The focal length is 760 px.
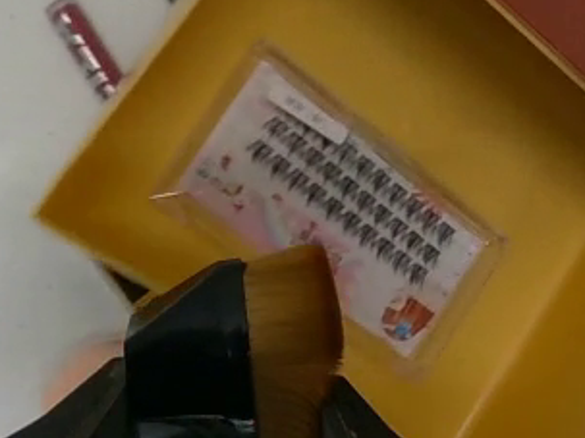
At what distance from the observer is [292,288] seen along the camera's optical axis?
127mm

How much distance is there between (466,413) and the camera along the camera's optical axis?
284mm

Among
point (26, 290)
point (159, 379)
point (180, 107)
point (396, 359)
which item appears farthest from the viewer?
point (26, 290)

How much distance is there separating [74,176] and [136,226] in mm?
44

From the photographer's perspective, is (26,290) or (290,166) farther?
(26,290)

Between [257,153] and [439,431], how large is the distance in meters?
0.124

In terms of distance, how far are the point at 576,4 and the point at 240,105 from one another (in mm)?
105

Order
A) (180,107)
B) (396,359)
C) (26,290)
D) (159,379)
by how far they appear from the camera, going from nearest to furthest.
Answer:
(159,379)
(180,107)
(396,359)
(26,290)

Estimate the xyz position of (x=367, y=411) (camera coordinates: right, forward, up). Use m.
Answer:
(0.012, 0.116, -0.030)

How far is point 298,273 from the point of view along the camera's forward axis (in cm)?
12.8

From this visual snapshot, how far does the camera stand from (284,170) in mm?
256

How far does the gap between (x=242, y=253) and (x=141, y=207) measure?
3.7 centimetres

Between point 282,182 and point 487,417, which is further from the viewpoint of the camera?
point 487,417

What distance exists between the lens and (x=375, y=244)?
10.59 inches

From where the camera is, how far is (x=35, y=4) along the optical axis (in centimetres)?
30.1

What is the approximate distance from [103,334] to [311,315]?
0.202m

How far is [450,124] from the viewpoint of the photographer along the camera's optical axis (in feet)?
0.911

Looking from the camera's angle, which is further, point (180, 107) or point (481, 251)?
point (481, 251)

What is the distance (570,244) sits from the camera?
0.297m

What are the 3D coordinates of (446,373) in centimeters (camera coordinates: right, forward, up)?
(5.7, 28.1, -5.8)

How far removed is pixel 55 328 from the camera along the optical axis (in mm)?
301

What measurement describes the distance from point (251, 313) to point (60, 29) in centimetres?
21.3

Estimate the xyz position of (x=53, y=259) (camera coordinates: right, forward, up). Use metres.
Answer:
(-0.096, 0.301, -0.016)
